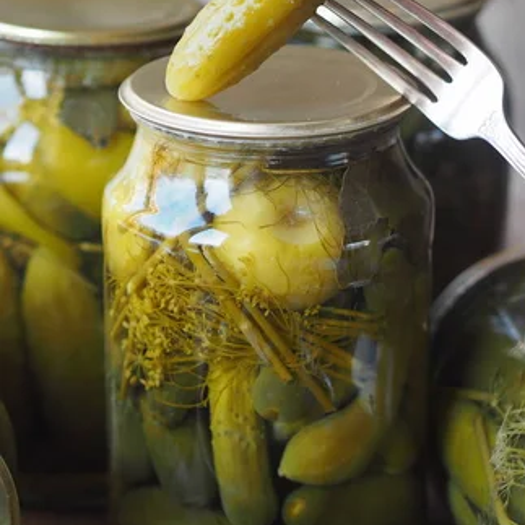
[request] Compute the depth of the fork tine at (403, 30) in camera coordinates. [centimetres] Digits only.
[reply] 67.9
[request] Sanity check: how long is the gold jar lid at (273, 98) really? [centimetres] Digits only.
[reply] 8.1
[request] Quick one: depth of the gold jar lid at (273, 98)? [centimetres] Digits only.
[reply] 67.0
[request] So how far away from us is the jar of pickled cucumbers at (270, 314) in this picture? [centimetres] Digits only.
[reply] 65.2
